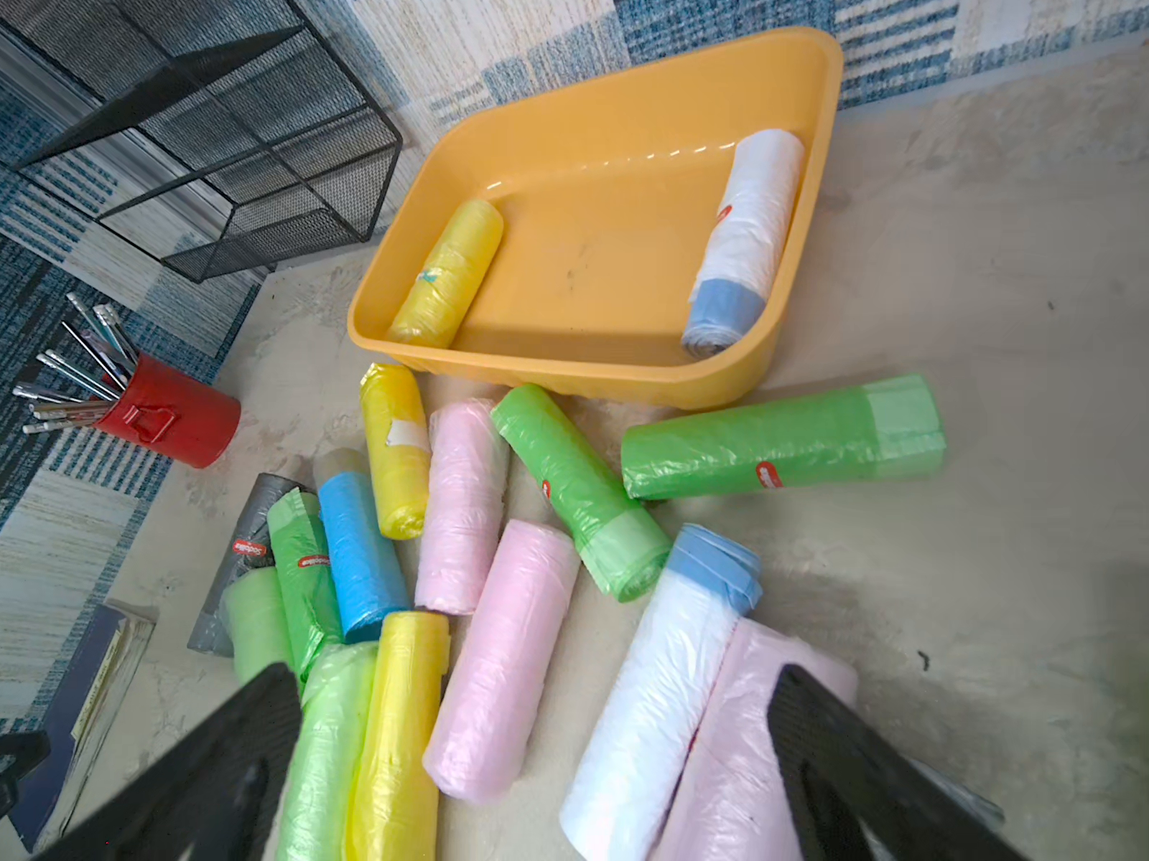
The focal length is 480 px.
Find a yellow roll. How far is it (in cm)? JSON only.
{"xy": [429, 318], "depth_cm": 41.9}
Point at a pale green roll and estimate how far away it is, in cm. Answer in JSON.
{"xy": [328, 748], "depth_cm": 29.1}
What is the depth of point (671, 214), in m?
0.390
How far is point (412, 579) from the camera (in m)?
0.367
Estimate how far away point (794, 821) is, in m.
0.088
